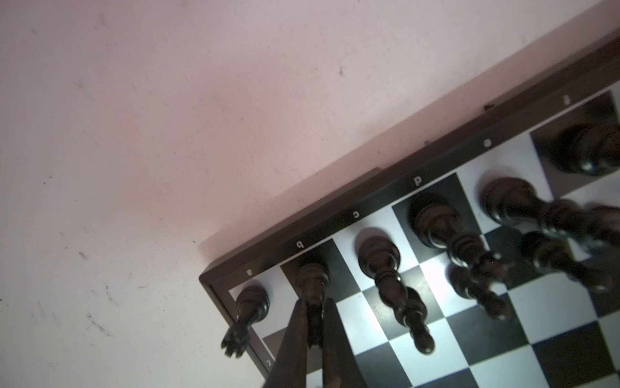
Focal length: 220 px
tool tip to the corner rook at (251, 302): 1.3 in
